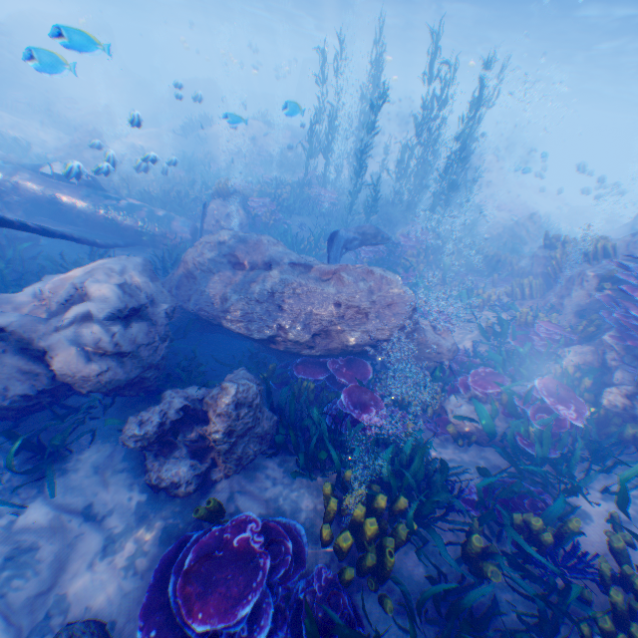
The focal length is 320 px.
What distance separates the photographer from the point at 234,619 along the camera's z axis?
3.15m

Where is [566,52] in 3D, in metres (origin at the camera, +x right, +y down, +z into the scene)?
(21.82, -23.48, 28.09)

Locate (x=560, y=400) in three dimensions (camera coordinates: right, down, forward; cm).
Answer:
(422, 142, 556)

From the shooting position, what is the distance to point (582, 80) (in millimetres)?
36406

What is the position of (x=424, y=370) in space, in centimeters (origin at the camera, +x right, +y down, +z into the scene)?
(256, 125, 776)

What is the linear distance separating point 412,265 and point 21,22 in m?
42.7

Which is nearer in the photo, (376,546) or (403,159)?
(376,546)

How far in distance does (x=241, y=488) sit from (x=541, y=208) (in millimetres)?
40544

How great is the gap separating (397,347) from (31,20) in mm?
45857

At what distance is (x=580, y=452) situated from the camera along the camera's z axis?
5070mm

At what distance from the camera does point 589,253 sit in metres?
8.62

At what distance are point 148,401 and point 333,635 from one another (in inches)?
182

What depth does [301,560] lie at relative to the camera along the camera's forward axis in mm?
4047

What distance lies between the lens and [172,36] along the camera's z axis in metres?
62.8

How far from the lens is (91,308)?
15.8 ft

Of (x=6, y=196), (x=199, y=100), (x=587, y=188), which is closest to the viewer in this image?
(x=6, y=196)

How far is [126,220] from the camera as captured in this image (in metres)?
10.6

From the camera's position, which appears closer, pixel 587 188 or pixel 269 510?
pixel 269 510

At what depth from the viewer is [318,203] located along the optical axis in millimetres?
15281

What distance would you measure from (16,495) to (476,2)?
1303 inches

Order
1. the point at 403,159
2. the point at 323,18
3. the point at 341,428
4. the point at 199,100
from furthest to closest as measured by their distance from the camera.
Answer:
the point at 323,18
the point at 403,159
the point at 199,100
the point at 341,428

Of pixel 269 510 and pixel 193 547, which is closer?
pixel 193 547

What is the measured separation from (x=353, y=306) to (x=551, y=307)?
636cm
